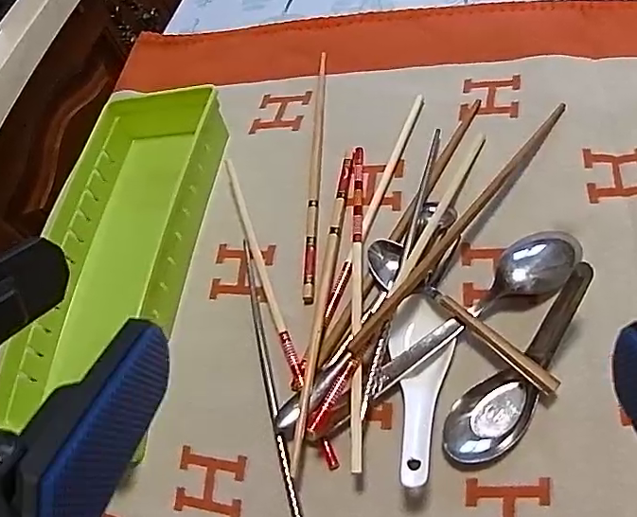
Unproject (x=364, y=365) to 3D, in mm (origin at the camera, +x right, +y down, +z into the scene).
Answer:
(26, 63, 331)

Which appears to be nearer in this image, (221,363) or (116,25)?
(221,363)

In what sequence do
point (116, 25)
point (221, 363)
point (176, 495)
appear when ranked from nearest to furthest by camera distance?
1. point (176, 495)
2. point (221, 363)
3. point (116, 25)

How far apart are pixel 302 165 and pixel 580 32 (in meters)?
0.260

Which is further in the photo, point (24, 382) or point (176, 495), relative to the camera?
point (24, 382)

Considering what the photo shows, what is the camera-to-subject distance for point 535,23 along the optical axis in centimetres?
44.3

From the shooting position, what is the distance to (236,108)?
49.7 centimetres

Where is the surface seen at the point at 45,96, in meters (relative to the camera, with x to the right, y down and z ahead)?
(-0.318, -0.172, 0.593)

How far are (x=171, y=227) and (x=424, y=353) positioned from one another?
19.3 centimetres

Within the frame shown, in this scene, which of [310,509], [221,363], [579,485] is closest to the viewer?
[579,485]

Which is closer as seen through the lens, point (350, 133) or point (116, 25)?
point (350, 133)

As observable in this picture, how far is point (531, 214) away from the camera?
36.1 centimetres

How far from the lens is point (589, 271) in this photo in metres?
0.283

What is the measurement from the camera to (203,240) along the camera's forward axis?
433mm

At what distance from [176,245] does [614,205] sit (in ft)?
0.993

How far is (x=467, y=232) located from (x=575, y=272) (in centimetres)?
9.6

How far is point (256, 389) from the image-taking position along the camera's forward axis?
1.185 ft

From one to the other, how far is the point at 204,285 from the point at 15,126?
321mm

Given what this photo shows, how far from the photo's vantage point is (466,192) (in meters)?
0.385

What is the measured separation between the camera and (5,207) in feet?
1.790

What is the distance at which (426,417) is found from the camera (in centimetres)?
30.2

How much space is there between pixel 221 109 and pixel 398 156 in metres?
0.181

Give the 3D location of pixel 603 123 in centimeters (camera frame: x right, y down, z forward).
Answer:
(20.7, -9.4, 37.5)
